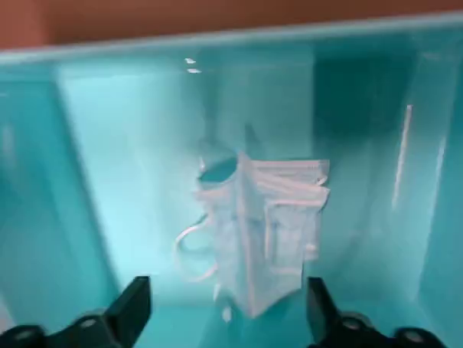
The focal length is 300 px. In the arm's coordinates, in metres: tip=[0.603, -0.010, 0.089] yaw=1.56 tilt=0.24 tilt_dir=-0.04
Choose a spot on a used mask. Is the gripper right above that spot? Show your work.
Used mask: pixel (256, 229)
Spot straight below the gripper: (237, 218)
Gap right in the picture ≈ 0.014 m
Gap up in the picture ≈ -0.011 m
Picture right, in the arm's axes = (cos(yaw), sin(yaw)) = (cos(1.56), sin(1.56)) = (0.011, 1.000)
Picture up, in the arm's axes = (-sin(yaw), cos(yaw)) = (-1.000, 0.011)
Move = gap right · picture right + gap up · picture up = 0.014 · (0.011, 1.000) + (-0.011) · (-1.000, 0.011) = (0.011, 0.014) m
Target = tip + move = (0.603, -0.010) + (0.011, 0.014) = (0.614, 0.004) m
Distance to move = √(0.011² + 0.014²) = 0.018 m
Lined up (within 0.02 m)? 0.018 < 0.02, so yes
